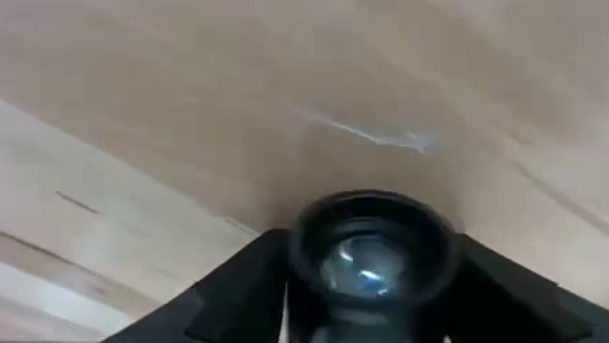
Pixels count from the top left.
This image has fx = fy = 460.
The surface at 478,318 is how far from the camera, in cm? 8.1cm
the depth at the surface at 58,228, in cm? 10.8cm
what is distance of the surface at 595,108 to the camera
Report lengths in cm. 7.8cm
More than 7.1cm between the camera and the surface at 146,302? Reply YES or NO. YES
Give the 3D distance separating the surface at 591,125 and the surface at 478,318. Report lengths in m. 0.040m
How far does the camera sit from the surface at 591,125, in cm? 7.9cm
